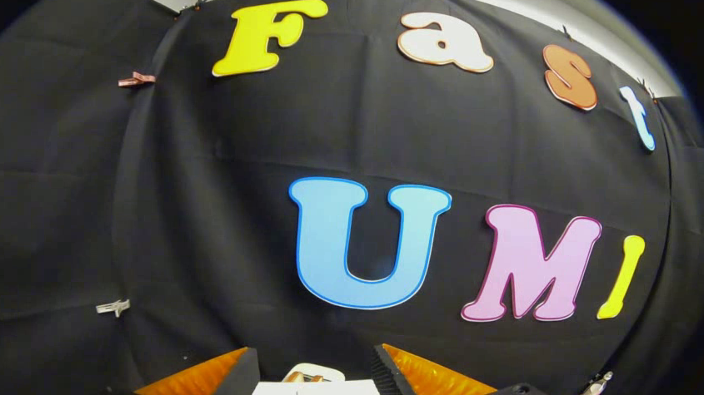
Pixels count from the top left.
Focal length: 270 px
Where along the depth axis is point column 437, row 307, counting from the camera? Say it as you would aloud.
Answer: fifty centimetres
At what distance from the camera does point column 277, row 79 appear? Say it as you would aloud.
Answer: fifty-seven centimetres
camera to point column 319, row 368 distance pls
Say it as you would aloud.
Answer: forty-eight centimetres
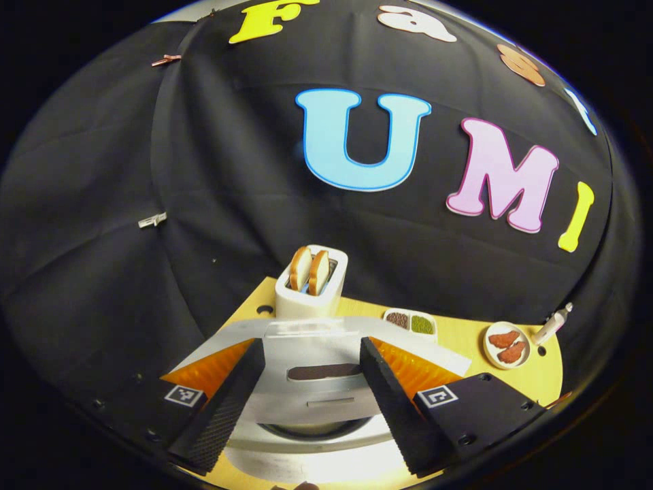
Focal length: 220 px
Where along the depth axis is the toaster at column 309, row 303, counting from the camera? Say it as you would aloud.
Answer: forty-one centimetres
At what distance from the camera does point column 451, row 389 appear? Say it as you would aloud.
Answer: seven centimetres
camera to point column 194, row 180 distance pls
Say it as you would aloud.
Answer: fifty-six centimetres
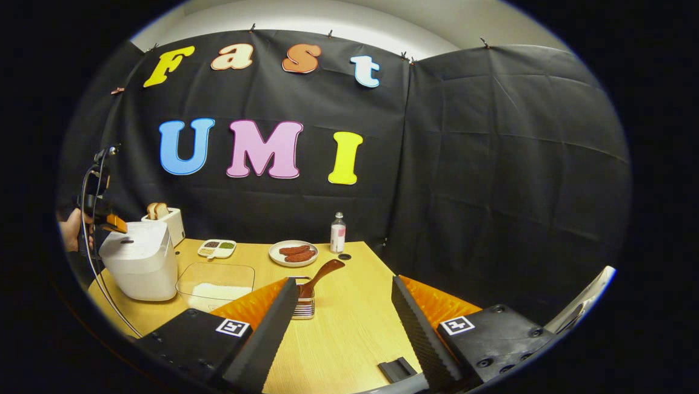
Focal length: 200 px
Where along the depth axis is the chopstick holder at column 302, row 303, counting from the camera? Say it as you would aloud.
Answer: thirty-six centimetres
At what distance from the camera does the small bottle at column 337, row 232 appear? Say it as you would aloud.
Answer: seventy-six centimetres
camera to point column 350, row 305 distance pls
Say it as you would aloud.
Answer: forty-five centimetres
